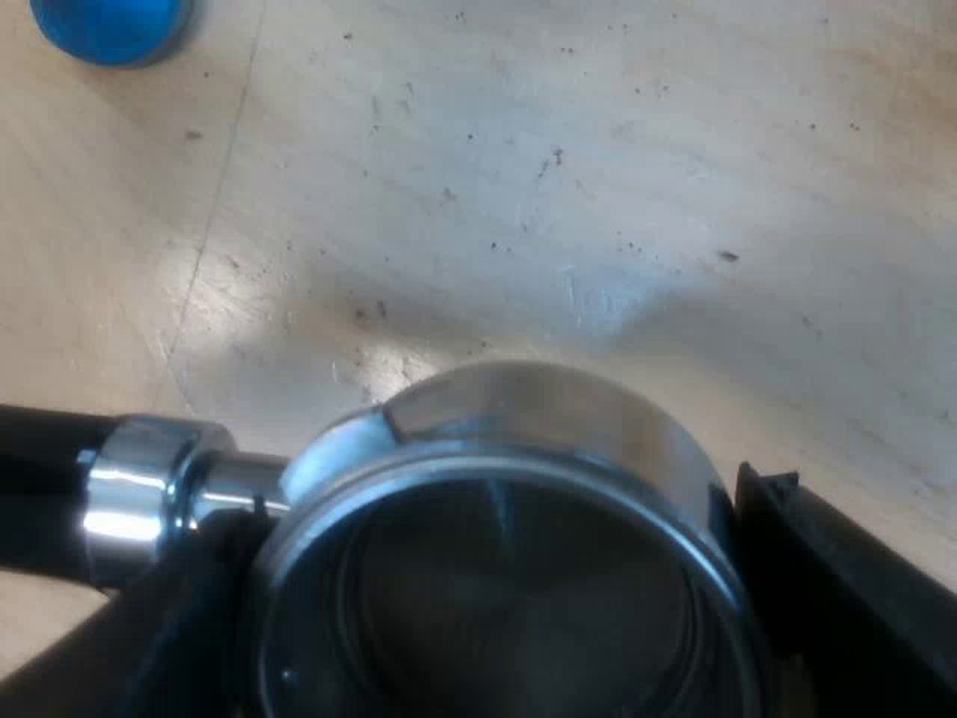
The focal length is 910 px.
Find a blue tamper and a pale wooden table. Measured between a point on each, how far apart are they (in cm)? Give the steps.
Blue tamper: pixel (112, 27), depth ≈ 26.1 cm
Pale wooden table: pixel (598, 180), depth ≈ 24.3 cm
Difference in the image plane ≈ 14.4 cm
Depth difference = 26.1 − 24.3 = 1.8 cm
Distance = √(difference in the image plane² + depth difference²) = √(14.4² + 1.8²) = 14.5 cm
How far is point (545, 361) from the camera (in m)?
0.252
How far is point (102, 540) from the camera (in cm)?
12.5
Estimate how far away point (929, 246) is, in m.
0.223
